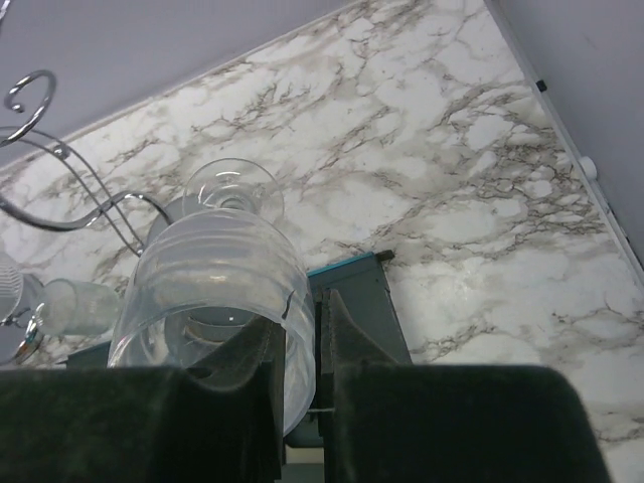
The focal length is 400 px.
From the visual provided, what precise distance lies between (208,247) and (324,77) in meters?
0.505

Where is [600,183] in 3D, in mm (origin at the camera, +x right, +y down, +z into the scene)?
(316, -70, 448)

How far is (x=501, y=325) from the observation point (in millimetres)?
440

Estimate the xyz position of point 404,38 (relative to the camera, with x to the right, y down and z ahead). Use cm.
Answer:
(11.2, -29.2, 55.6)

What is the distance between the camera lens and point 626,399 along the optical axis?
0.394 metres

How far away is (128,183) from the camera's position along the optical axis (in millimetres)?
631

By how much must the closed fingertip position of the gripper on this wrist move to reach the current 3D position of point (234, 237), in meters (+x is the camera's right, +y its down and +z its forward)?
(-0.027, -0.022, -0.006)

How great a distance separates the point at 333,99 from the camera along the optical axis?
0.564m

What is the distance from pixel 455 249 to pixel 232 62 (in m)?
0.453

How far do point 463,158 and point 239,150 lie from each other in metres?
0.316

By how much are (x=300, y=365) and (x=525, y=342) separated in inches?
14.97

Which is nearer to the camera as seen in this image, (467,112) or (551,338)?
(551,338)

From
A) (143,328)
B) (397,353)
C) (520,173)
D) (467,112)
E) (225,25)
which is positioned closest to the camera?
(143,328)

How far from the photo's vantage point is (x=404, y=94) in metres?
0.536

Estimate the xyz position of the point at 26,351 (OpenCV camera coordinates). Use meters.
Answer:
(-0.459, 0.165, 0.599)

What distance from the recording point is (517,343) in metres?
0.431

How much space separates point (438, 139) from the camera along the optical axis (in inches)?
20.03

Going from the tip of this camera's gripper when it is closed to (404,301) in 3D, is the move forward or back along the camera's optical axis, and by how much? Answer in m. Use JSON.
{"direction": "forward", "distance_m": 0.325}

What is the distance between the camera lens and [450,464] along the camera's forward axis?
0.095ft

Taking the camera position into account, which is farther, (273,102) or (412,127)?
(273,102)

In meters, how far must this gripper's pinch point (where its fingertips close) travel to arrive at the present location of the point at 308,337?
0.019

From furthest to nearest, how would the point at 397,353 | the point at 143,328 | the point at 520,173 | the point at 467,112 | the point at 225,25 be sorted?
the point at 225,25
the point at 467,112
the point at 520,173
the point at 397,353
the point at 143,328

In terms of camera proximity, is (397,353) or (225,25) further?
(225,25)

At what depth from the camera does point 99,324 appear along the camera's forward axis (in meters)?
0.504

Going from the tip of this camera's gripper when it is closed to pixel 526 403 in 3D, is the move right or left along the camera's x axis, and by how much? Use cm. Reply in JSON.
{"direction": "right", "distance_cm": 2.2}

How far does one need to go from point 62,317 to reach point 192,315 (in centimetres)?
42.1

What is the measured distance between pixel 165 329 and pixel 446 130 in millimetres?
464
